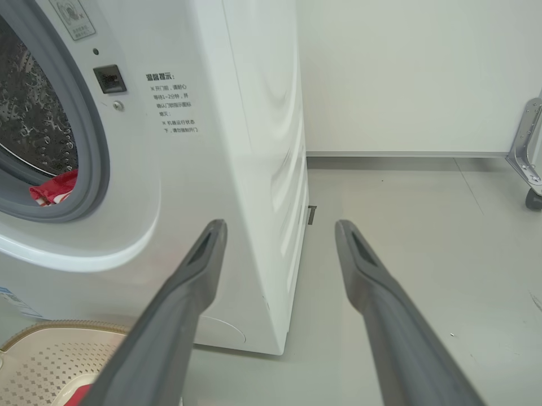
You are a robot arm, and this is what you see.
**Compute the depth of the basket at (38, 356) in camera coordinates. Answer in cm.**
42.7 cm

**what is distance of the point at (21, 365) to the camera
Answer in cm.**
40.6 cm

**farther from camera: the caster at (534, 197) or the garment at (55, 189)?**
The caster

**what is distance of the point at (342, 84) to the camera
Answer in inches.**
30.0 in

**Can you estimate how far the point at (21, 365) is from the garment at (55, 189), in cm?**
30.3 cm

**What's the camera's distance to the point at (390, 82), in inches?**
29.0 in

